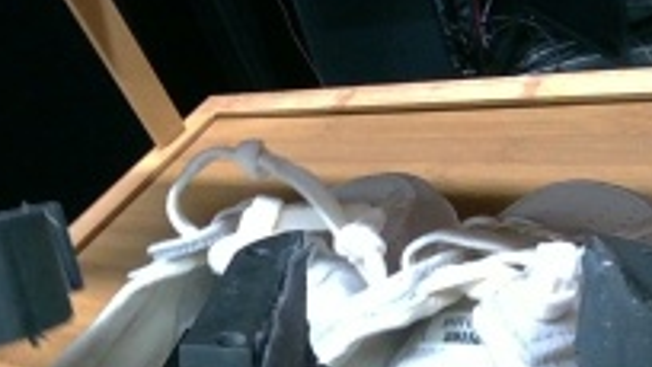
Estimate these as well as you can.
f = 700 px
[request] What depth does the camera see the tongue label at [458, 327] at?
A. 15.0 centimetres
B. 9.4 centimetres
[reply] B. 9.4 centimetres
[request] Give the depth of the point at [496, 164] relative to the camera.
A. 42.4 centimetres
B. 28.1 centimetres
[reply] B. 28.1 centimetres
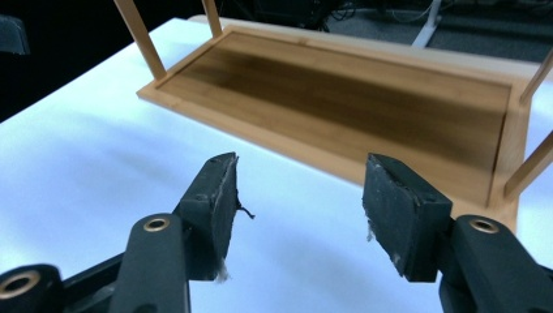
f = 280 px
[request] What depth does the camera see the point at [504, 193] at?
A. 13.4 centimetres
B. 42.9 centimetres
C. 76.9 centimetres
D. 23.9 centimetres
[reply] D. 23.9 centimetres
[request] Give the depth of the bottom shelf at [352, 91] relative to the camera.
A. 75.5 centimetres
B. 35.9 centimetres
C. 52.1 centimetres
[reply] B. 35.9 centimetres
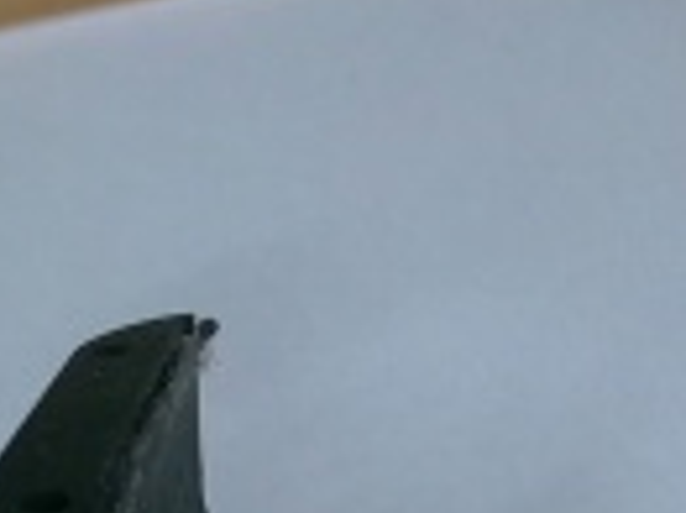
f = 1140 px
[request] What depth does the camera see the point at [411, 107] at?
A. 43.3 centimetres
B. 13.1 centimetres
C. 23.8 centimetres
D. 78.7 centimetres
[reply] C. 23.8 centimetres
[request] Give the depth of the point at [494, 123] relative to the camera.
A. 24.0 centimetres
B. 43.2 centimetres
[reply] A. 24.0 centimetres
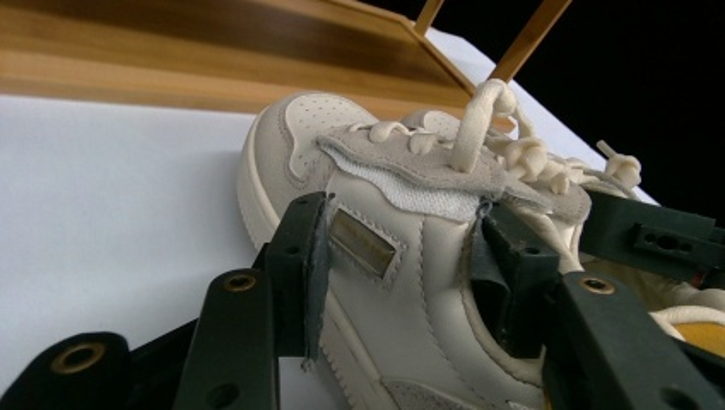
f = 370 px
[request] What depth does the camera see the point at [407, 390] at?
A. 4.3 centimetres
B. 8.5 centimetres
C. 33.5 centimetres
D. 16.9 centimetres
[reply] B. 8.5 centimetres
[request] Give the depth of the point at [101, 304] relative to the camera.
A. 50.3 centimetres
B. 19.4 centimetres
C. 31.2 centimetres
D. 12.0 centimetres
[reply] D. 12.0 centimetres
